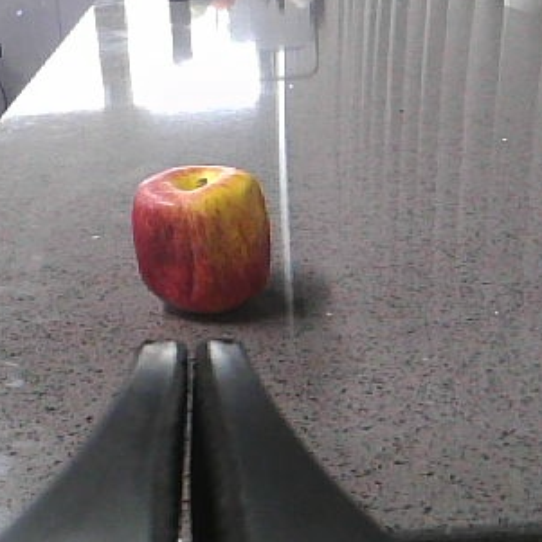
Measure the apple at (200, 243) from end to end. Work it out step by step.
True size ≈ 7.5 cm
Edge pixels: (200, 166), (200, 312)
Size in the image = 312 - 166 = 146 px
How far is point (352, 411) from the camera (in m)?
0.350
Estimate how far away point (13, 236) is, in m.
0.568
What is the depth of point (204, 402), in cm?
10.4
